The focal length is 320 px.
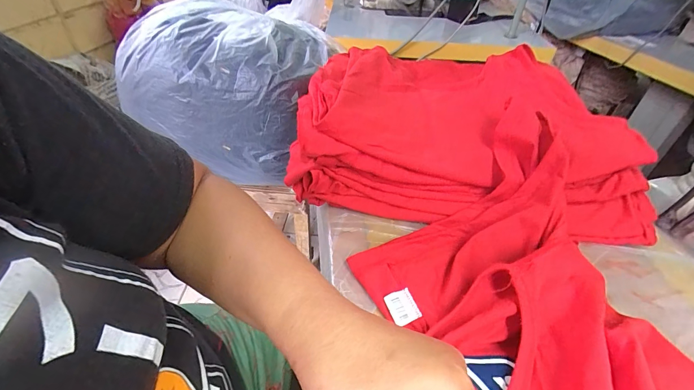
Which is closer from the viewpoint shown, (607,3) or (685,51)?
(607,3)

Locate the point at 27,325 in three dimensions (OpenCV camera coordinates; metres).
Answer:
(-0.125, 0.051, 0.125)

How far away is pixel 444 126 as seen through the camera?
1.617 feet

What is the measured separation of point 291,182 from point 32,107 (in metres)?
0.316

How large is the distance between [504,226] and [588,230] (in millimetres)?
132

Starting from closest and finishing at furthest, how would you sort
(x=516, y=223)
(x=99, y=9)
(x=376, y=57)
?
(x=516, y=223)
(x=376, y=57)
(x=99, y=9)

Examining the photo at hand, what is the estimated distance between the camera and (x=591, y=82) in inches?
43.43

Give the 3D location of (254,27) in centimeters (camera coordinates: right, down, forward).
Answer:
(-19.0, -34.2, 65.3)

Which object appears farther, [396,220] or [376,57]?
[376,57]

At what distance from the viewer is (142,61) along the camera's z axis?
62.2 centimetres

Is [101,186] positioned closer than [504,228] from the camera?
Yes

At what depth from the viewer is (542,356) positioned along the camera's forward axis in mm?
280

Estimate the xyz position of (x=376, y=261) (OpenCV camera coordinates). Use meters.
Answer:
(0.034, 0.077, 0.371)

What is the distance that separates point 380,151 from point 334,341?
0.303m

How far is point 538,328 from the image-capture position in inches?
11.67

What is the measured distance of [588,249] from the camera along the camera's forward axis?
1.383 feet

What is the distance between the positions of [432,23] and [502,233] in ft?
2.305

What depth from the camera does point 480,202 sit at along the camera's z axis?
44.3 centimetres

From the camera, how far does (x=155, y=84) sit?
0.624m

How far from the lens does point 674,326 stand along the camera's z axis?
0.345 metres

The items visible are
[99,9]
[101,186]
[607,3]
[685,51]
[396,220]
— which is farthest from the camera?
[99,9]

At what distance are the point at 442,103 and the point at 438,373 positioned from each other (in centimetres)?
48.6

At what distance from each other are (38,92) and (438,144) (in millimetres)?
431
